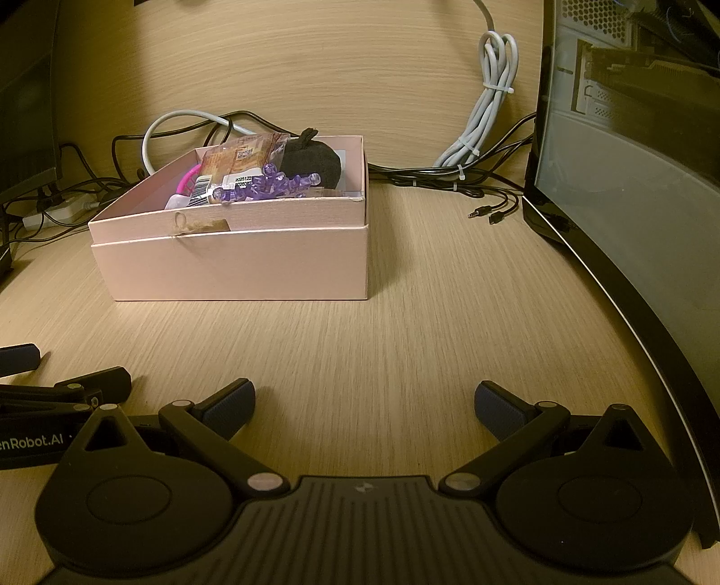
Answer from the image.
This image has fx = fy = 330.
Query: Find the distance between the surface at (136, 254) and the camera. Write numbers in words.
Result: nineteen centimetres
Query: The surface at (373, 48) or the surface at (412, 348): which one is farther away from the camera?
Result: the surface at (373, 48)
Query: Are the camera and the surface at (356, 33) separated by more than 20 centimetres? (yes/no)
Result: yes
Query: Depth reading at the surface at (463, 304)? Write numbers in words.
Result: twenty-one centimetres
Query: Judge whether the surface at (196, 268) lies more than 40 centimetres away from the camera. (yes/no)
Result: no
Query: Under 50 centimetres from the camera, the surface at (232, 308)? (yes/no)
Result: yes
